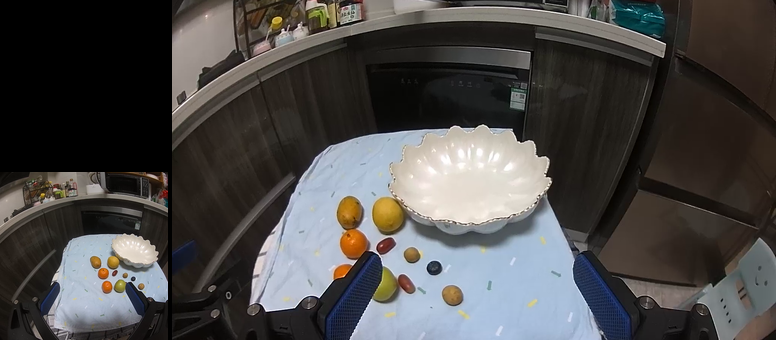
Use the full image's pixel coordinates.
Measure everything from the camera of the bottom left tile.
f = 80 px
The light blue cloth at pixel (80, 301) sits 10.6 inches from the camera.
The lemon at pixel (113, 262) sits 13.8 inches from the camera.
